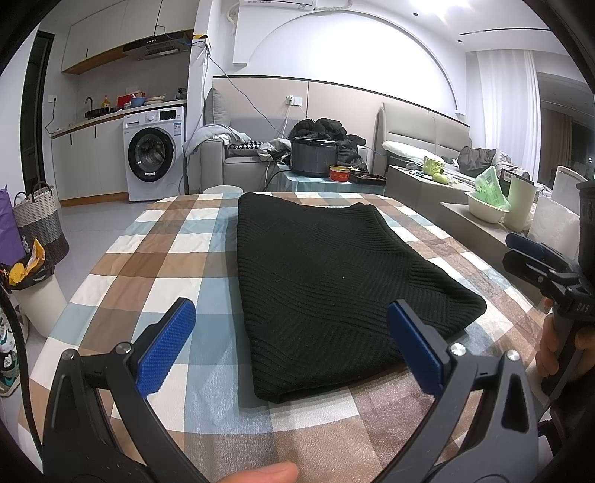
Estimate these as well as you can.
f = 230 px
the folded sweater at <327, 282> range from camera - 11.6 inches
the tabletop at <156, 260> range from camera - 12.5 inches
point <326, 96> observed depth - 103.1 inches
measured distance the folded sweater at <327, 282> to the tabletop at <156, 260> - 10.3 inches
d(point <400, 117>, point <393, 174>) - 89.7 inches
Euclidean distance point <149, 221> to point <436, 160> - 52.7 inches
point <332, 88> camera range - 101.6 inches
